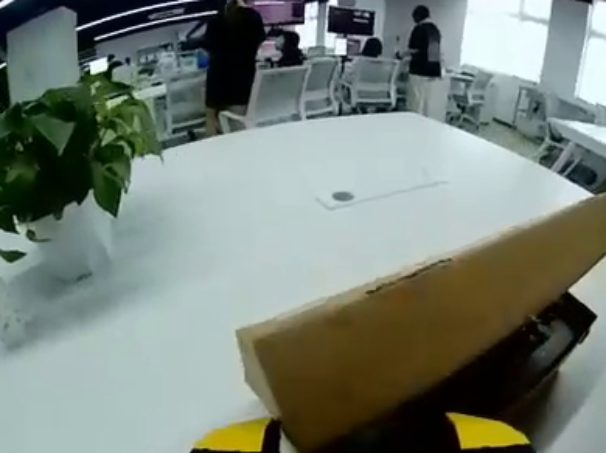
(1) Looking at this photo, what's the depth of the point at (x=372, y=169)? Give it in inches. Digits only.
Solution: 28.1
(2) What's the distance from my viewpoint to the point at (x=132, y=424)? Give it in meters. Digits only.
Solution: 0.248
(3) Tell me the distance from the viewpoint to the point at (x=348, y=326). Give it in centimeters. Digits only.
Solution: 9.9
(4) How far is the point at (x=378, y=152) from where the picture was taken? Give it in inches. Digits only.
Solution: 32.1
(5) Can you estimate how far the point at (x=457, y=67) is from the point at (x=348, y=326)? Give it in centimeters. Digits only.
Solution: 621.9
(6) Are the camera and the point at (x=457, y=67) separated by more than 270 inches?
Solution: No
